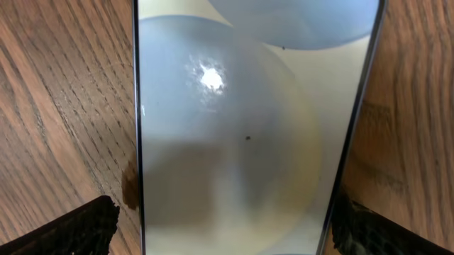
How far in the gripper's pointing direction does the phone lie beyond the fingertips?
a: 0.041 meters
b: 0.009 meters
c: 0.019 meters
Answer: b: 0.009 meters
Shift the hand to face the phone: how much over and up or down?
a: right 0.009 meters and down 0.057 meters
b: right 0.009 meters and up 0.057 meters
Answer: b: right 0.009 meters and up 0.057 meters
